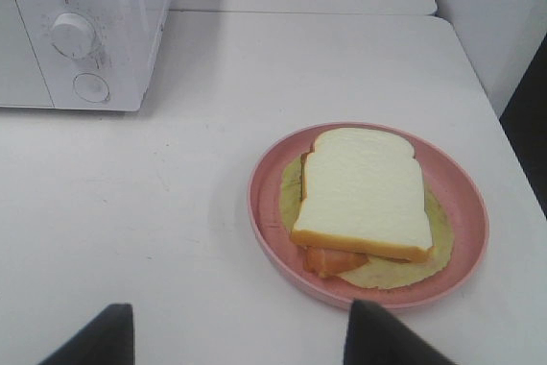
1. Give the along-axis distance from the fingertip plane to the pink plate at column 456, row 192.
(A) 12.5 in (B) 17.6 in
A
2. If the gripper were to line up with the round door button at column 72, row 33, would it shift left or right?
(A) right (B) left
B
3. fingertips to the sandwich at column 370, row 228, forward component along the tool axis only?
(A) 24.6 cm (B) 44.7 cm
A
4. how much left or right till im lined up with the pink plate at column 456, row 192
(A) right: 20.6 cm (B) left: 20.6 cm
A
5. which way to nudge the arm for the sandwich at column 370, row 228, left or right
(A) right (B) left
A
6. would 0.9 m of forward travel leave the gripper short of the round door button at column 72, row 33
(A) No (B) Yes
A
